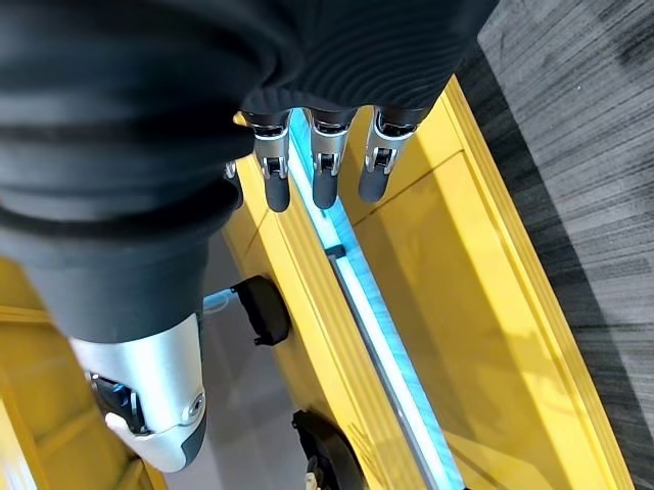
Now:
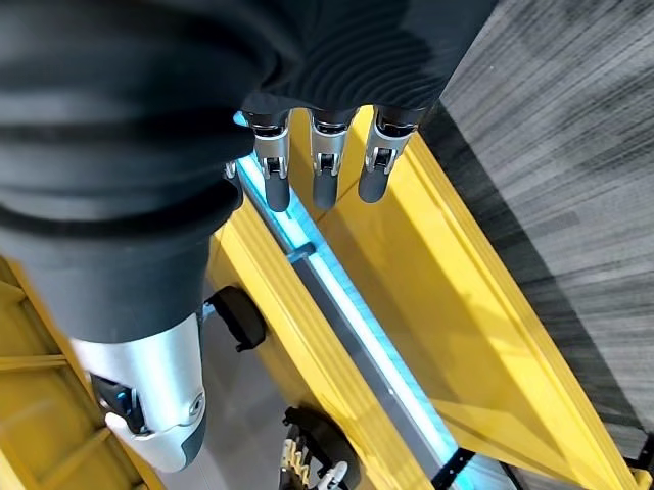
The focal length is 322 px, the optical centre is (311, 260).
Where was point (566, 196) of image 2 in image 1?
[640, 240]
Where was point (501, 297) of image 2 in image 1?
[549, 339]
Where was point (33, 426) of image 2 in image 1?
[41, 382]
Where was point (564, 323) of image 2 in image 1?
[610, 378]
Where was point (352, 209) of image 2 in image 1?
[393, 216]
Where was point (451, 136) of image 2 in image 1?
[518, 155]
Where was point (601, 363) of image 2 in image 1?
[643, 430]
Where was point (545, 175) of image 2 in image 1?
[620, 213]
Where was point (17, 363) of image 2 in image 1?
[37, 316]
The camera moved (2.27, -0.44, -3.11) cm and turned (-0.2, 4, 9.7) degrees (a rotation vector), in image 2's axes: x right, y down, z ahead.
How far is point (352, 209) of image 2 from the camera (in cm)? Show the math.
In image 1: (393, 216)
Lens distortion: small
With the camera's turn undone = (393, 216) rotated by (0.2, -4, -9.7) degrees = (361, 204)
Shift in x = 361 - 352 = 9 px, too small to triangulate
Estimated depth ~ 78.3 cm
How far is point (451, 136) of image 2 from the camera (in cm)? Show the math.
In image 1: (518, 155)
Lens distortion: small
With the camera's turn undone = (518, 155) rotated by (0.2, -4, -9.7) degrees = (468, 128)
Shift in x = 468 - 451 = 17 px
Pixels from centre = 468 - 311 = 157 px
Depth = (focal length * move right - pixels from centre * move ahead) / shift = (322 * 2.27 - 157 * (-3.11)) / 17 = (730.94 - (-488.27)) / 17 = 1219.21 / 17 = 71.7 cm
